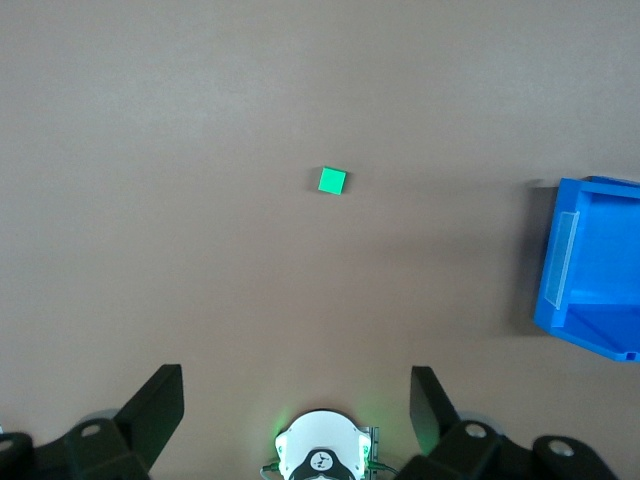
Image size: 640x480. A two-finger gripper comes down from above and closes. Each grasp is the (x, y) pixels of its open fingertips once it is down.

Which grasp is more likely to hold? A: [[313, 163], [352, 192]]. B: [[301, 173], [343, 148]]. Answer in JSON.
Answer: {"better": "A", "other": "slips"}

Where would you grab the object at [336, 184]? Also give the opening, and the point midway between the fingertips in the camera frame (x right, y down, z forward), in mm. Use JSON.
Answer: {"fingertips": [[315, 174], [348, 183]], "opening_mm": 55, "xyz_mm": [15, -103, 619]}

